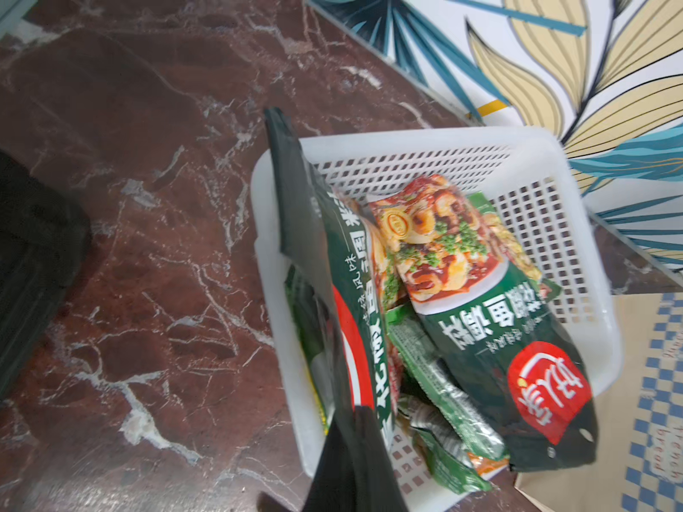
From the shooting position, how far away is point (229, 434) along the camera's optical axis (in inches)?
10.08

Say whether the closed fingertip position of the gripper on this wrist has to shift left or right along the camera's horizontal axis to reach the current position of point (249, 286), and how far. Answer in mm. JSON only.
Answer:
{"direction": "left", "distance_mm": 92}

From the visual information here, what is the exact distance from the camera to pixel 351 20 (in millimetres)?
382

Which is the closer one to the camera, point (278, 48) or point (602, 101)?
point (278, 48)

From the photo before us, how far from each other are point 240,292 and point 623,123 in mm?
535

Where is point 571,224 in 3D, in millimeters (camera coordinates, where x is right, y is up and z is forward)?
(263, 34, 317)

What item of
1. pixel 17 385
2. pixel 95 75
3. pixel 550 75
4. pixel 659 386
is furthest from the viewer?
pixel 550 75

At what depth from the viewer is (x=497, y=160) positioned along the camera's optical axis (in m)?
0.328

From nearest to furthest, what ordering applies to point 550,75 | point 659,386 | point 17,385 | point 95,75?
point 17,385 < point 95,75 < point 659,386 < point 550,75

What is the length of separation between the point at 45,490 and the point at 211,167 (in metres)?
0.264

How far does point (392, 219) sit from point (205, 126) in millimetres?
206

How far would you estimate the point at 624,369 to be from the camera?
1.089 ft

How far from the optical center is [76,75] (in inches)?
10.27

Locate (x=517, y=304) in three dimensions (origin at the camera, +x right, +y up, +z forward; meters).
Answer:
(0.163, -0.042, 0.260)

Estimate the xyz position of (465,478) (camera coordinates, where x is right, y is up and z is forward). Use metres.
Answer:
(0.080, -0.134, 0.181)

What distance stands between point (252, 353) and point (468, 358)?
0.189 metres

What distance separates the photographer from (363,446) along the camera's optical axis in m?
0.073

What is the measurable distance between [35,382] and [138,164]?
0.176 metres

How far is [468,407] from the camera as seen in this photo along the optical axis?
0.632 ft

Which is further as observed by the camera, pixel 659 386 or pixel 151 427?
pixel 659 386

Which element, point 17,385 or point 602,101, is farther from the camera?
point 602,101

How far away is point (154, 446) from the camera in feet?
0.779

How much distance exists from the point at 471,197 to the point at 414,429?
0.278 meters

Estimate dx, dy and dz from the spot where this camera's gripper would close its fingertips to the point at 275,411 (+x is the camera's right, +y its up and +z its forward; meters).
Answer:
(-0.065, -0.087, 0.176)

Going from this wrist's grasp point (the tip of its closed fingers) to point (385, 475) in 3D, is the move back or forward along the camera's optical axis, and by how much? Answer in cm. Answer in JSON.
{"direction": "back", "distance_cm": 3.1}

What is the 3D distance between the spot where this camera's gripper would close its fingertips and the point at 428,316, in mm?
154

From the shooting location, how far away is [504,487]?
1.138ft
